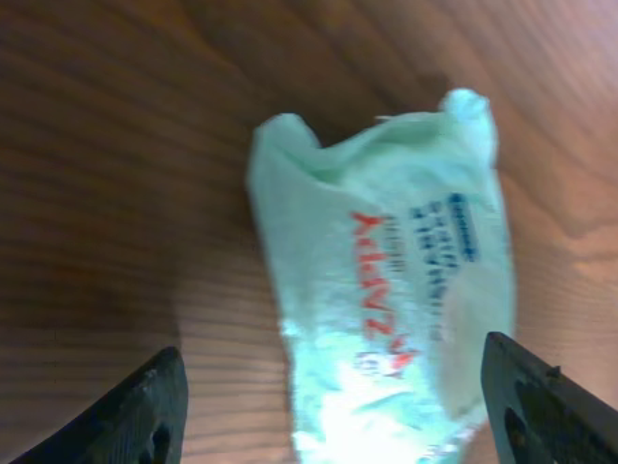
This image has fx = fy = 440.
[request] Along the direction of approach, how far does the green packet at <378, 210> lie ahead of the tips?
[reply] 2.8 cm or so.
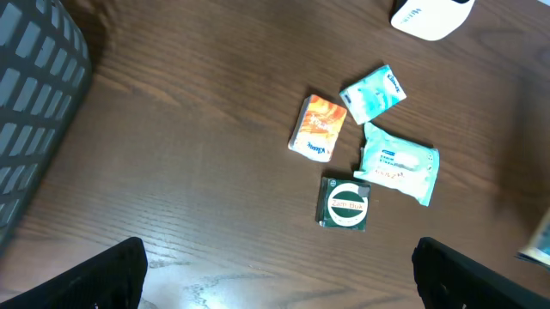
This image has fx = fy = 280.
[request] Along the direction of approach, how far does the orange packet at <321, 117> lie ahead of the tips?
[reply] 26.6 cm or so.
